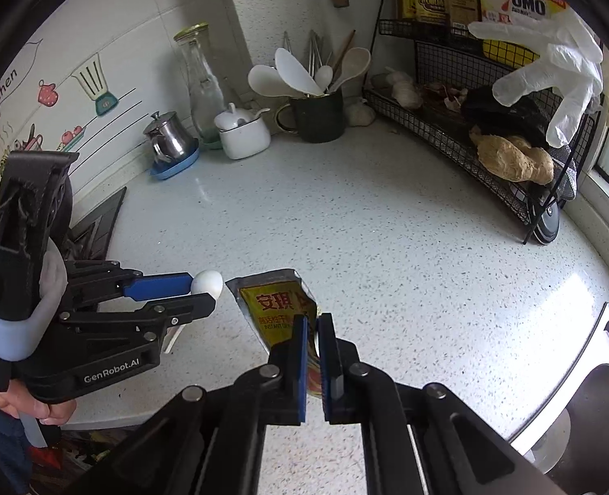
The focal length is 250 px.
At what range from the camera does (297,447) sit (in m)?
0.154

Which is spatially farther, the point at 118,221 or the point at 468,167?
the point at 118,221

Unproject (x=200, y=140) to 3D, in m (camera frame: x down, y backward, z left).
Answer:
(-0.235, -0.475, 0.227)

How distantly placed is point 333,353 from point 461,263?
0.198m

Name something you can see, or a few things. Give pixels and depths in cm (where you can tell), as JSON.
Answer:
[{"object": "yellow instant-yeast sachet", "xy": [269, 305], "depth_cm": 13.5}, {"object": "steel sink", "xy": [586, 411]}]

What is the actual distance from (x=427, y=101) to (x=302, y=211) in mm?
270

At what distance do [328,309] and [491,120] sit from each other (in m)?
0.295

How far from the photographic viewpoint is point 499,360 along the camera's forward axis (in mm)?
153

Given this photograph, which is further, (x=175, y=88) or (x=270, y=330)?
(x=175, y=88)

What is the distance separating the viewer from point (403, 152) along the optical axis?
33.9 cm

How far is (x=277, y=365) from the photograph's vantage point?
0.083 m

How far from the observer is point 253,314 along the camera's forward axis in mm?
141

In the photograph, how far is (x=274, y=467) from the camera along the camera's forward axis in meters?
0.144

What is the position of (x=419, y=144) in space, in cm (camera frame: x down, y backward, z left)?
(-16.9, -34.7, -18.3)

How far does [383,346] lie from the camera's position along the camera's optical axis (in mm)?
192

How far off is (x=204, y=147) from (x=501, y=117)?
0.533 metres

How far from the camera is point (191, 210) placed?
14.15 inches

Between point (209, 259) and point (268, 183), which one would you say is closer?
point (209, 259)
